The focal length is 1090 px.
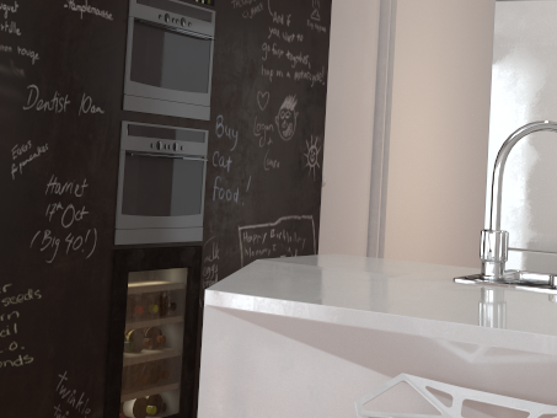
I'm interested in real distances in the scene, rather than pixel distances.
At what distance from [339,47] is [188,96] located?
63.2 inches

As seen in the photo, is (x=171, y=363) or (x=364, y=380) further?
(x=171, y=363)

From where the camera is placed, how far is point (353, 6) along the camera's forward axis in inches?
232

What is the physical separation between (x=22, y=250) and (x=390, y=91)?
308cm

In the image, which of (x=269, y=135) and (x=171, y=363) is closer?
(x=171, y=363)

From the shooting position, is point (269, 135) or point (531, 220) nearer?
point (531, 220)

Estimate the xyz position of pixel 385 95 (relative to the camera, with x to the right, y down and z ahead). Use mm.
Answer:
(605, -646, 6195)

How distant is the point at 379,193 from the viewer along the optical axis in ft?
20.4

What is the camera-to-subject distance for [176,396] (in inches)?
176

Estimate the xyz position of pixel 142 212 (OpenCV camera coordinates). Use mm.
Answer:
(-524, 12, 4178)

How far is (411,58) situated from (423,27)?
0.86ft

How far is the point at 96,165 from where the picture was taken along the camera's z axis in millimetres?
3926

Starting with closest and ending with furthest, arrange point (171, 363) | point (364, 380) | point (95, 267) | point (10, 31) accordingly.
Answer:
point (364, 380), point (10, 31), point (95, 267), point (171, 363)

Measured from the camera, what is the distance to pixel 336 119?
5.80 metres

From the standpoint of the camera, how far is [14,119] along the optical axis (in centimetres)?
353

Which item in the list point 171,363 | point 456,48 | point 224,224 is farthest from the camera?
point 456,48

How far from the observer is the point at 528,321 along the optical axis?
2.18m

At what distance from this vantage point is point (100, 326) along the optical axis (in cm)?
402

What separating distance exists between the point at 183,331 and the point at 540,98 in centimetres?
168

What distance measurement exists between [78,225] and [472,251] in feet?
13.7

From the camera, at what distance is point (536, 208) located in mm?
4007

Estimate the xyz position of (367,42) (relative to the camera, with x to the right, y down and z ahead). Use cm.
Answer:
(49, -93, 607)

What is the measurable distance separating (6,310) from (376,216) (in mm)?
3022
